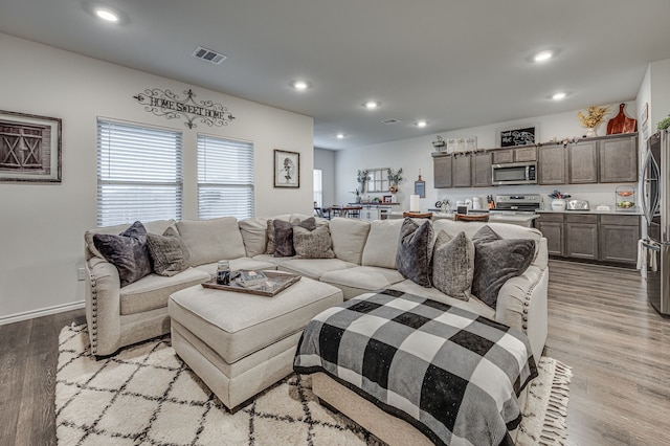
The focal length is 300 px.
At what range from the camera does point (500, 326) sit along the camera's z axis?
1.56m

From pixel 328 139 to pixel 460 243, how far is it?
6406 millimetres

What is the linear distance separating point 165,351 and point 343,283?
1502 mm

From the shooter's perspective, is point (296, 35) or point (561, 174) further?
point (561, 174)

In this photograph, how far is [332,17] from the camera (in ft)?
8.76

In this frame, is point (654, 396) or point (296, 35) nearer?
point (654, 396)

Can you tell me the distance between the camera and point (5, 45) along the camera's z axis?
2.92 m

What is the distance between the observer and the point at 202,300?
200cm

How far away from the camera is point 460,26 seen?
283 centimetres

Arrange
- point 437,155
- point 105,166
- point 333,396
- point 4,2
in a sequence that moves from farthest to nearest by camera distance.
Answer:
point 437,155
point 105,166
point 4,2
point 333,396

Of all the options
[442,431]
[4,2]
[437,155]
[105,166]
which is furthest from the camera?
[437,155]

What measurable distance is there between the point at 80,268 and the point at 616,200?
26.3 ft

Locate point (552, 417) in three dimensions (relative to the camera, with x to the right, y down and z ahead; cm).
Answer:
(117, 105, 163)

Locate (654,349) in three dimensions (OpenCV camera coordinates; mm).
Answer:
(2496, 985, 2355)

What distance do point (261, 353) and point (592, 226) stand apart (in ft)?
19.2

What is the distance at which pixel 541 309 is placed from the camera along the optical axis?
2.08m

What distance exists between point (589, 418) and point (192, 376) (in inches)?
93.1

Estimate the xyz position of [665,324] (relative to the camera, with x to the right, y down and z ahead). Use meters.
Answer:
(3.08, 0.94, 2.81)

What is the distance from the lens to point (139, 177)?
12.4 ft

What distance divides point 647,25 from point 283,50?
11.6ft

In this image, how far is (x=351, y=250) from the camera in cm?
338

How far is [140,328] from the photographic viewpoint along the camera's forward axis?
2414 mm

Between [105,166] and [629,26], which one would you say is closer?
[629,26]
